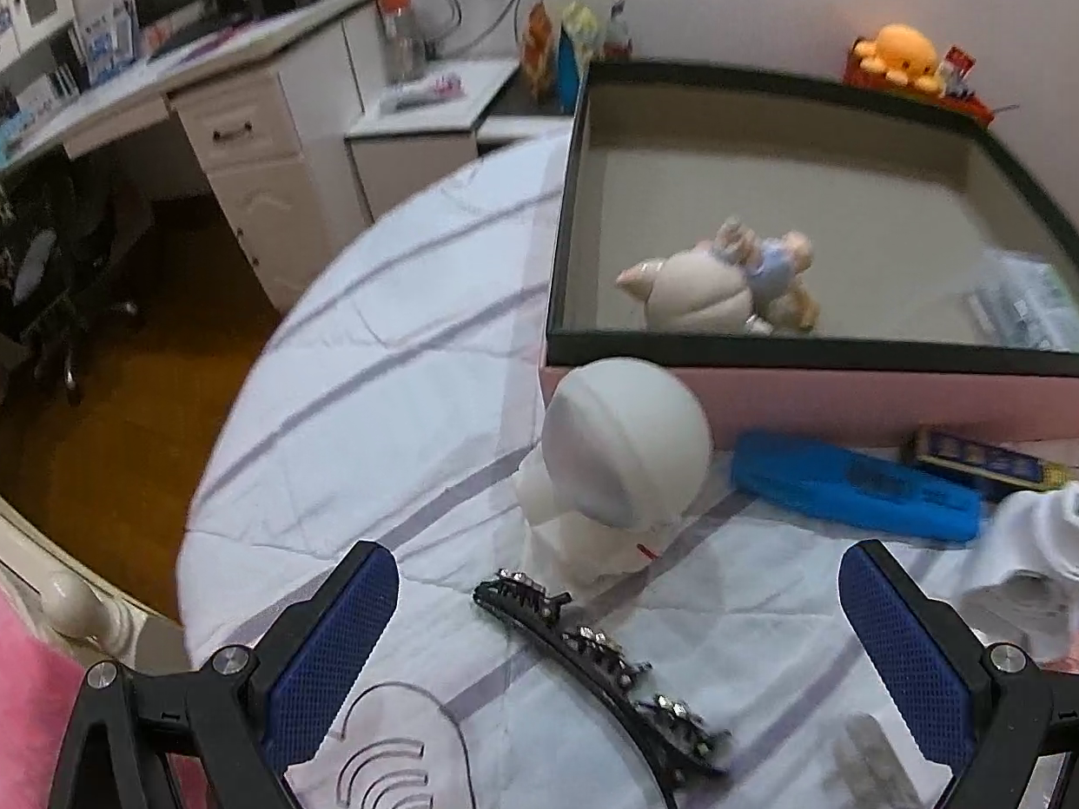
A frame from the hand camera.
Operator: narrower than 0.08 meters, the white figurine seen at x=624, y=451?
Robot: Yes
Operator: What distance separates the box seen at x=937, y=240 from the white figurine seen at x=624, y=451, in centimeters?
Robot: Roughly 26.1 centimeters
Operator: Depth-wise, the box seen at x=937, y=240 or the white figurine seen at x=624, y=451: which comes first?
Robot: The white figurine
